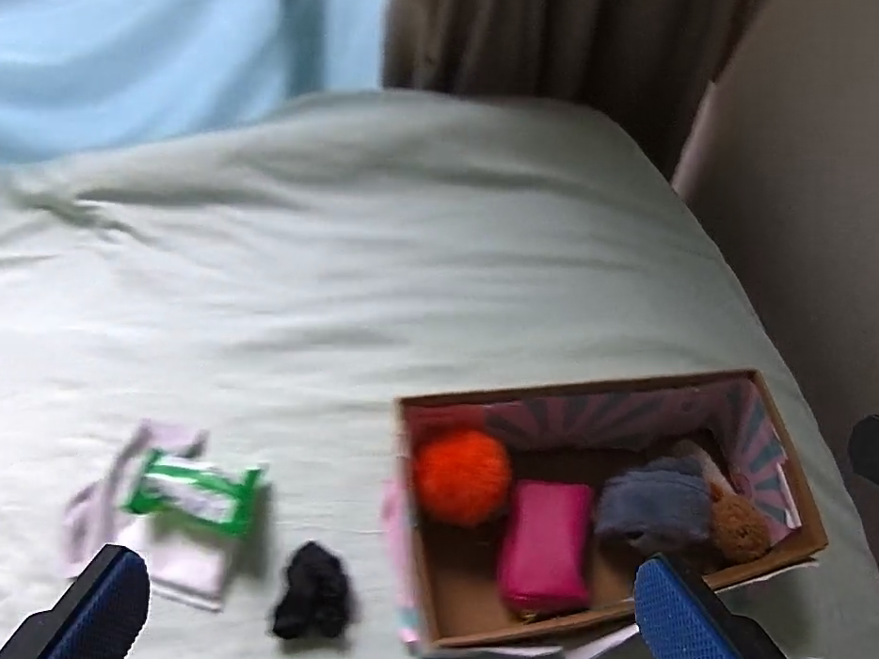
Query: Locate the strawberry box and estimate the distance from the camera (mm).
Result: I can't find the strawberry box in this picture.
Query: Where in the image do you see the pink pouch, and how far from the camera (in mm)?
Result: <547, 556>, 375mm
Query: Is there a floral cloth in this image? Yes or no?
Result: No.
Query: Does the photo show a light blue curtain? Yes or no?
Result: Yes.
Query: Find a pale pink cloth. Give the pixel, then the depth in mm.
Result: <112, 500>, 422mm
